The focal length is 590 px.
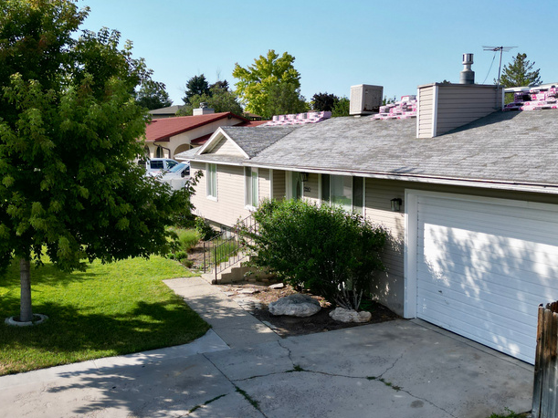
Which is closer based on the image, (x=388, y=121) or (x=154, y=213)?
(x=154, y=213)

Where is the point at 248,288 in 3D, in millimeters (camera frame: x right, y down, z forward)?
(-706, 1875, 13830)

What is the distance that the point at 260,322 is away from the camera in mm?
11160

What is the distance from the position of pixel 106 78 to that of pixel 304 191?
19.3 feet

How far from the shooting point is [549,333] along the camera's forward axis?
6.79m

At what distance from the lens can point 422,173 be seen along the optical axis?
378 inches

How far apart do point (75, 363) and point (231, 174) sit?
10484 mm

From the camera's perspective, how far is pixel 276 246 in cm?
1179

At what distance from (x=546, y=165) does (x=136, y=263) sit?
1188 cm

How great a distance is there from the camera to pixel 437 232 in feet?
33.9

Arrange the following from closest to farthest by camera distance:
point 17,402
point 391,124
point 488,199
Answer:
1. point 17,402
2. point 488,199
3. point 391,124

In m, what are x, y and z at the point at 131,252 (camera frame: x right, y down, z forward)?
(-2.52, 0.74, 10.15)

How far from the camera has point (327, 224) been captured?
11.3 meters

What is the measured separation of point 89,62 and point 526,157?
7.31 meters

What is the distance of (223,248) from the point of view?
54.7 feet

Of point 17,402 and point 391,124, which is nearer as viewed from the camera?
point 17,402

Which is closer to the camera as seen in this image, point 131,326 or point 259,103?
point 131,326

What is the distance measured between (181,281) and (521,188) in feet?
30.0

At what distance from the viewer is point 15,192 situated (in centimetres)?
872

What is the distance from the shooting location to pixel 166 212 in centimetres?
1018

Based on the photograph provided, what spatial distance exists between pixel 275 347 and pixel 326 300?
2957 millimetres

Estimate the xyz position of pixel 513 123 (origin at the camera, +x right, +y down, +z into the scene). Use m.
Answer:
(4.40, -1.60, 10.96)

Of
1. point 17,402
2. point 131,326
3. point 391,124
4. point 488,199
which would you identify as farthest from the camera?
point 391,124
